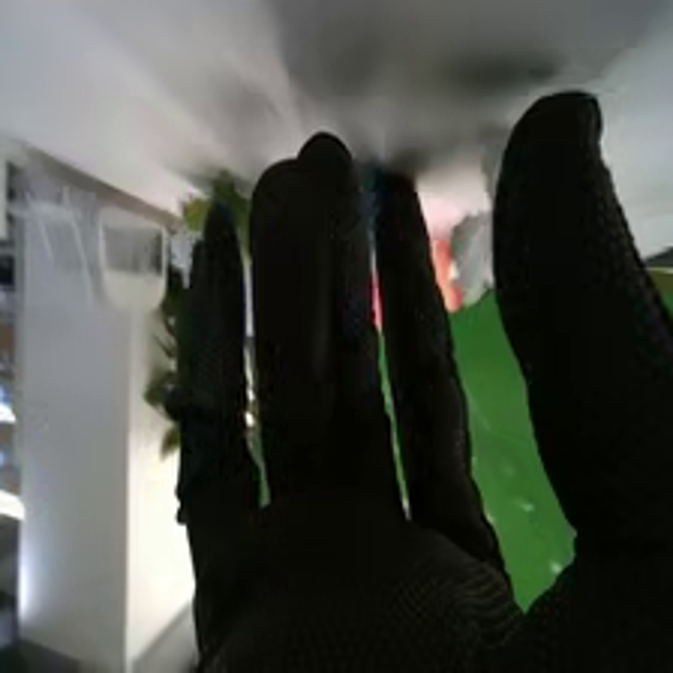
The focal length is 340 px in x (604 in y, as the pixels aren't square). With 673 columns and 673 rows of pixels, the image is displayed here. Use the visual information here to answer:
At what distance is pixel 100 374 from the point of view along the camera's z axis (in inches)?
99.08

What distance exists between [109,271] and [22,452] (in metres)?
1.205

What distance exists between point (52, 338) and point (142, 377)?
72.6 cm

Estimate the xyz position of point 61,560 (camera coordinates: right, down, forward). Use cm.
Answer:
(-217.8, 99.7, 263.3)

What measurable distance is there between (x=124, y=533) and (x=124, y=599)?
29.3 cm

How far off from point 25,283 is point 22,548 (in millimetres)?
1188

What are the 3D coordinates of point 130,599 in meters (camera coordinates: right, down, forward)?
(-1.632, 1.165, 2.625)

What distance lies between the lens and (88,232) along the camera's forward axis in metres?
2.495

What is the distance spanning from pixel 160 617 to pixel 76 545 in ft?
2.473

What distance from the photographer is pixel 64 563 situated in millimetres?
2631

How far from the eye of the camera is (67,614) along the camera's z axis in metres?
2.645

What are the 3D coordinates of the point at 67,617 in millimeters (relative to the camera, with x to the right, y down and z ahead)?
(-2141, 1254, 2647)

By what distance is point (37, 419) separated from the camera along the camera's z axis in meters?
2.618

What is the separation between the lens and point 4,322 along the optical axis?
297.0 centimetres

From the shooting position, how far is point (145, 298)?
2419 millimetres

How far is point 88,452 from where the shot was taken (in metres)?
2.556

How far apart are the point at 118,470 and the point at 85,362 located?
0.522 m

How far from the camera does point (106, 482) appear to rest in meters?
2.542
